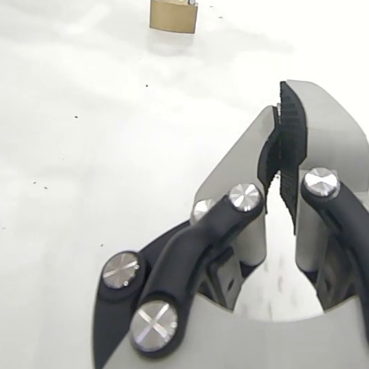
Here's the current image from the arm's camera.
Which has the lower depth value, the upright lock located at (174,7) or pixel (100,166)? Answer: pixel (100,166)
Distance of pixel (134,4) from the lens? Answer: 13.5in
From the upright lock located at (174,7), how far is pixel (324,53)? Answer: 7.0in
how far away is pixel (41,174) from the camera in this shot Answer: 8.8in
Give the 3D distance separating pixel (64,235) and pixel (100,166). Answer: 1.9in
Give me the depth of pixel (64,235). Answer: 8.0in
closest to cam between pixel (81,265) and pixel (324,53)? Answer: pixel (81,265)
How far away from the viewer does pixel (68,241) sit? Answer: 7.9in
